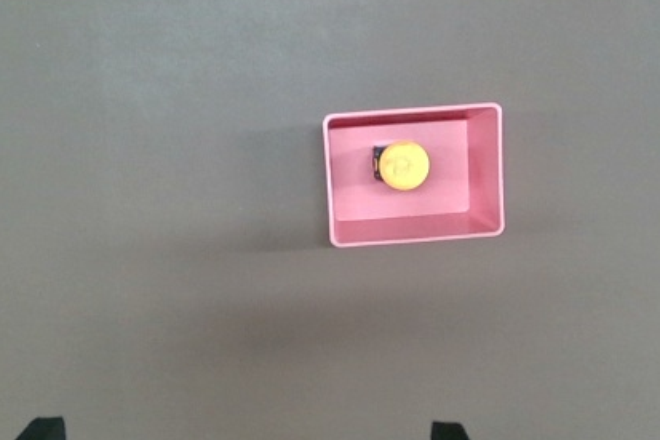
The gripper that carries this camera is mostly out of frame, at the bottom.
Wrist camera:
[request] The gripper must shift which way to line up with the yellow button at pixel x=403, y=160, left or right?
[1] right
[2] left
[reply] 1
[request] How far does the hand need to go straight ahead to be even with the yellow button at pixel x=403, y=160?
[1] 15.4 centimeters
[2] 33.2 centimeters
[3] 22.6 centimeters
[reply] 2
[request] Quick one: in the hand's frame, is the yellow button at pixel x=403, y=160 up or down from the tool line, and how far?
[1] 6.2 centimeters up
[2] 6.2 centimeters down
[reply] 1
